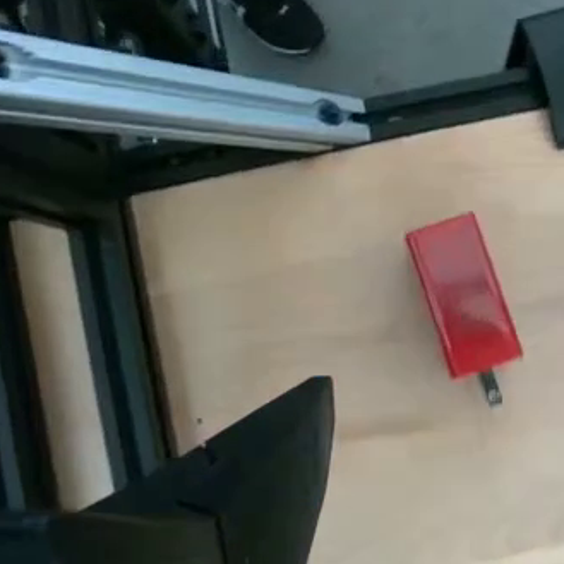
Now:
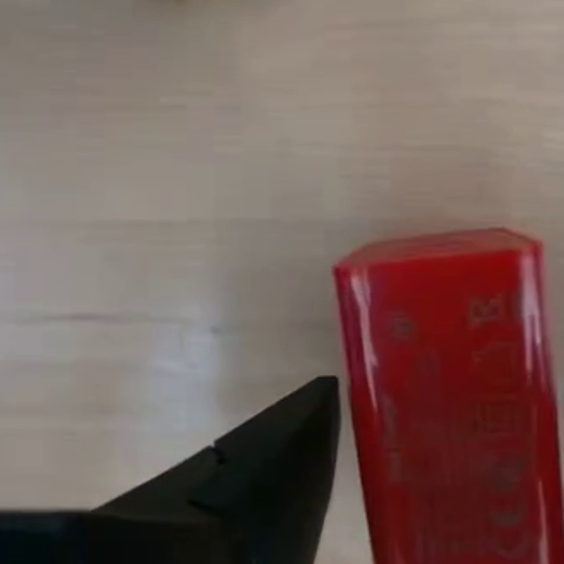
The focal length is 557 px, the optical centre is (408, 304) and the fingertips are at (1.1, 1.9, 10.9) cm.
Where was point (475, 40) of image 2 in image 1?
[436, 157]
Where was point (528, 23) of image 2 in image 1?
[458, 147]
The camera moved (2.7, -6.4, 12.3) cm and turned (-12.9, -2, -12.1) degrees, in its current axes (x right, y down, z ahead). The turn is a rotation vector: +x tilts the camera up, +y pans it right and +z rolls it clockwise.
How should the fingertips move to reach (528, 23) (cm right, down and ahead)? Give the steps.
Same point in image 1: (458, 147)
Lens distortion: small
Corrected for the turn = (458, 147) rotated by (12.9, 2, 12.1) degrees = (532, 18)
Disparity in y = 18 − 23 = -5 px, too small to triangulate
Estimated depth ≈ 10.4 cm
Right of the camera = (x − centre x) × depth ÷ focal length = (528 − 408) × 10.4 ÷ 557 = 2.2 cm
Down from the camera = (y − centre y) × depth ÷ focal length = (23 − 304) × 10.4 ÷ 557 = -5.2 cm
From the fingertips = (right, down, depth) − fingertips = (2.2, -5.2, 10.4) − (1.1, 1.9, 10.9) = (1.1, -7.1, -0.5) cm
Between the fingers? no
